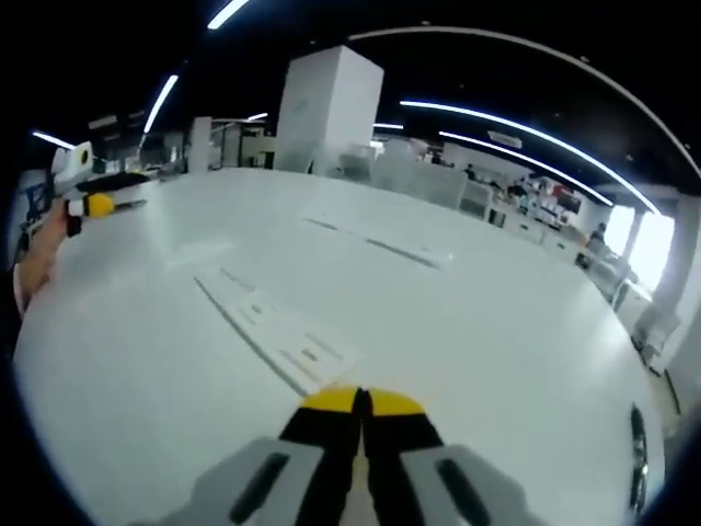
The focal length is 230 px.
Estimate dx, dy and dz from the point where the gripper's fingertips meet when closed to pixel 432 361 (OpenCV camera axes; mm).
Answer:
(40, 0, 17)

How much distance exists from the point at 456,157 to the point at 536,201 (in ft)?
7.139

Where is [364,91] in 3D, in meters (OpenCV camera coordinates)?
(0.103, -2.687, 2.473)

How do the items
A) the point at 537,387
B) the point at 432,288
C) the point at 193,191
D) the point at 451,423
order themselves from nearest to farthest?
the point at 451,423 < the point at 537,387 < the point at 432,288 < the point at 193,191

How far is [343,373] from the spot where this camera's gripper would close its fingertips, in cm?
1.9

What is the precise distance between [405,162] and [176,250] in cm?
97.5

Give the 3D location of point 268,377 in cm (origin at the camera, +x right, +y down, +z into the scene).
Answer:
(-5.0, 5.5, 11.6)

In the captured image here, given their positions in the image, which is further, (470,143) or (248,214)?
(470,143)

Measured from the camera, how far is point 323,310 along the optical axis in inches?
7.01

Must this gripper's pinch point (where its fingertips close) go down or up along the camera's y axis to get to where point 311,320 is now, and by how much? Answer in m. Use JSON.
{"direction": "up", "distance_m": 0.025}

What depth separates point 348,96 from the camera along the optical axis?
2.349m

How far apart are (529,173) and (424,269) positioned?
569.8 cm

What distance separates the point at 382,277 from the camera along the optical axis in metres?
0.239

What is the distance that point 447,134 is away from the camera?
4.514 meters

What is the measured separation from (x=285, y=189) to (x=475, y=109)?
15.073 feet

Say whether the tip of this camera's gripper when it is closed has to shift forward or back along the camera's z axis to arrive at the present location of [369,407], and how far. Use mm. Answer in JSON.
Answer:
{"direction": "back", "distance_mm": 37}

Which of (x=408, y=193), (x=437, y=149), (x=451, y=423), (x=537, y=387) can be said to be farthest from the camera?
(x=437, y=149)

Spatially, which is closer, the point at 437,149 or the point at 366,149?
the point at 366,149

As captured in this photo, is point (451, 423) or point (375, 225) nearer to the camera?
point (451, 423)

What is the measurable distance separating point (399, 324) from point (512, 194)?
5.670m

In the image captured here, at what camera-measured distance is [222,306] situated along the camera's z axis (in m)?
0.160

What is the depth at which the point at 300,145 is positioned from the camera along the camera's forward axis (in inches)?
104.37

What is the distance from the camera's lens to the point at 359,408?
0.095 meters

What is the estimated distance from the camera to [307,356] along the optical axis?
0.135 m

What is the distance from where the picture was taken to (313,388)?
0.116 m

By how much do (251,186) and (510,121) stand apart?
4.748 m

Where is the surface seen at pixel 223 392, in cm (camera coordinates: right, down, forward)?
(-7.2, 6.1, 9.9)
